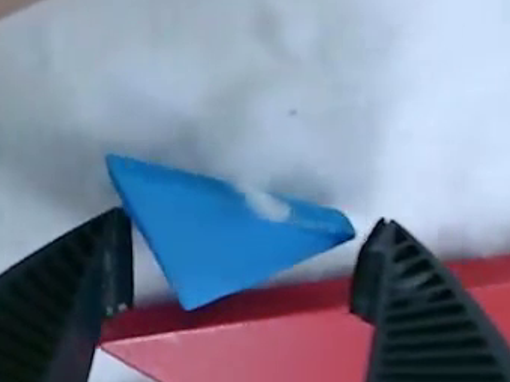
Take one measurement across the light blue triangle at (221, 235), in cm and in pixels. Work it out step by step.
Physical span ≈ 2.3 cm
Edge pixels: (206, 305), (233, 185)
Span in the image = √((233 − 206)² + (305 − 185)²) = 123 px
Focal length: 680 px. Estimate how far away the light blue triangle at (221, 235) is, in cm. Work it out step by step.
Depth = focal length × physical span ÷ span in the image = 680 × 2.3 ÷ 123 = 12.7 cm
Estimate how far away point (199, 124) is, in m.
0.12
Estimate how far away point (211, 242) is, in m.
0.12
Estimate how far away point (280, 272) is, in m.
0.14
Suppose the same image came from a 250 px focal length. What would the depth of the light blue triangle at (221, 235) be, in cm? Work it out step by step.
Depth = focal length × physical span ÷ span in the image = 250 × 2.3 ÷ 123 = 4.7 cm
